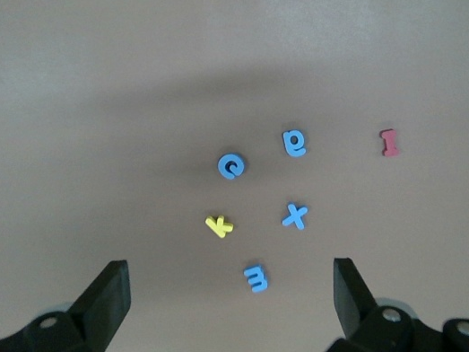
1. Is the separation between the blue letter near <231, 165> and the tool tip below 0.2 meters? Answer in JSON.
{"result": false}
